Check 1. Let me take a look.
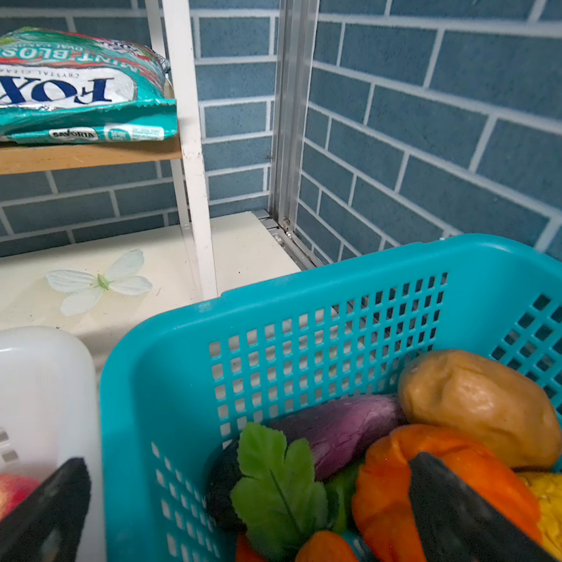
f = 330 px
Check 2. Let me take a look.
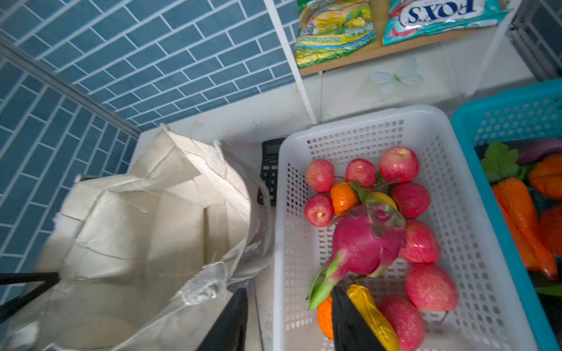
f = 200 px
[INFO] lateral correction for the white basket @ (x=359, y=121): right
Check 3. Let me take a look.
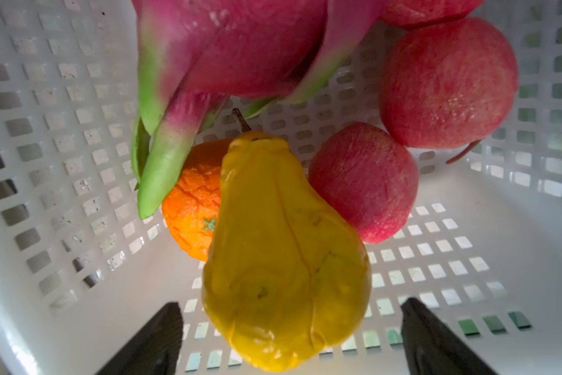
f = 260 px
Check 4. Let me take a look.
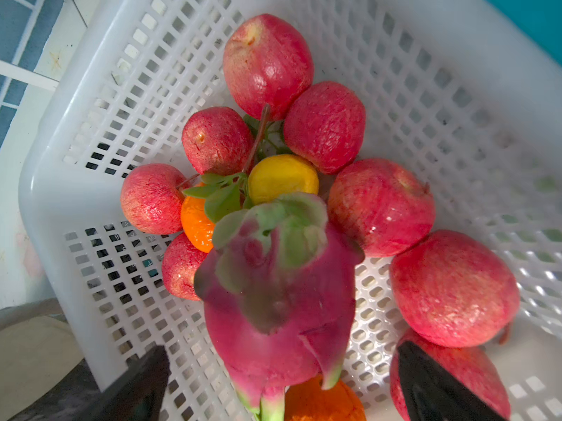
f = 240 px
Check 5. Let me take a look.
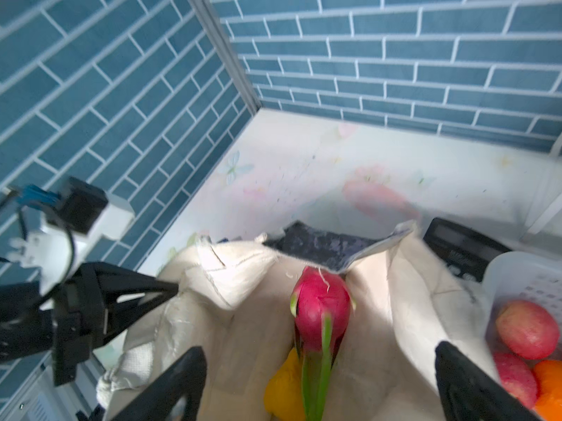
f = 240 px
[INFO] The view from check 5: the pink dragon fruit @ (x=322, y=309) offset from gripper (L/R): right by 0.01 m
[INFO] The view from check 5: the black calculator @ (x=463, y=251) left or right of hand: right
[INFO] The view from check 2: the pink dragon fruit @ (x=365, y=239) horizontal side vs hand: right
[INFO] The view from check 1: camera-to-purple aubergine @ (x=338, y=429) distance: 0.19 m
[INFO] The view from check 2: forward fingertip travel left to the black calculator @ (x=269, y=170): 0.37 m
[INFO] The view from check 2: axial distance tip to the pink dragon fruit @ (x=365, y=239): 0.14 m
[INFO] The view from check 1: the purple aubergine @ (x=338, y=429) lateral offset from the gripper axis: right by 0.06 m
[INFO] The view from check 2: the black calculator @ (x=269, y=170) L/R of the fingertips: left
